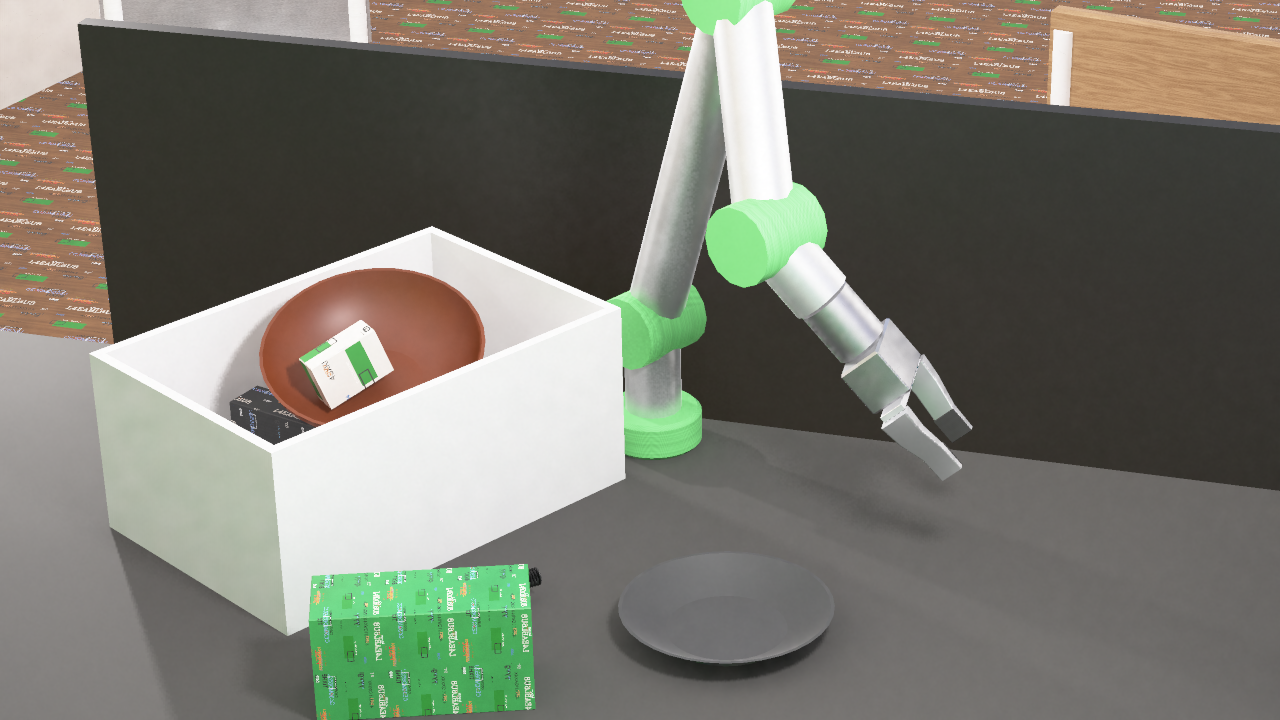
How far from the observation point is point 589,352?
2451mm

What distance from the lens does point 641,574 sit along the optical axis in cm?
233.3

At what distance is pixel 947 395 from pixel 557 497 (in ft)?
1.197

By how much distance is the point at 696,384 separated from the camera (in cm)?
295.3

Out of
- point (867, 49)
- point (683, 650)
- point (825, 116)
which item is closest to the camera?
point (683, 650)

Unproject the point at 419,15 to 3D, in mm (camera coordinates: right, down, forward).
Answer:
(-512, -800, 6514)

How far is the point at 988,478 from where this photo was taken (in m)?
2.522

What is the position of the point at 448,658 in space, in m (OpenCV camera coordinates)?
(-0.148, 0.231, 2.171)

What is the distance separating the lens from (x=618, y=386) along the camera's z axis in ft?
8.171

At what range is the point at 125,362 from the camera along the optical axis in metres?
2.418

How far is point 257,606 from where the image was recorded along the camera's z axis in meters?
2.325

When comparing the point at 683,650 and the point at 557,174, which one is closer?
the point at 683,650

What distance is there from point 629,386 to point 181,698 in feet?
1.796

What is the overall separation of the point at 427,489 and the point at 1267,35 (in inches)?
169.27

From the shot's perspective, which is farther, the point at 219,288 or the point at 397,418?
the point at 219,288

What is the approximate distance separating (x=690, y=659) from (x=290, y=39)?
1.007 metres

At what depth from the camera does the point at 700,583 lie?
7.697 ft

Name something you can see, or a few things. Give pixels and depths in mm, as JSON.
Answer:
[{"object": "bowl", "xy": [401, 321], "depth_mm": 2499}]
